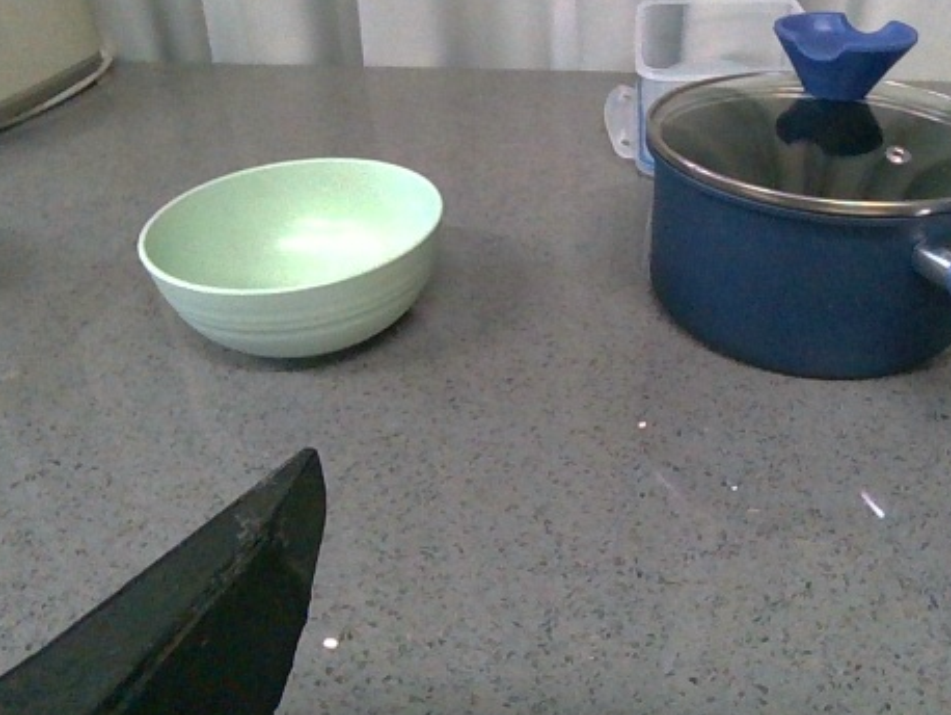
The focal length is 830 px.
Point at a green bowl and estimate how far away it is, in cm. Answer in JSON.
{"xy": [300, 256], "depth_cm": 44.4}
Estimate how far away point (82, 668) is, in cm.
6.5
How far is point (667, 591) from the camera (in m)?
0.276
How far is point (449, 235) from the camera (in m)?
0.497
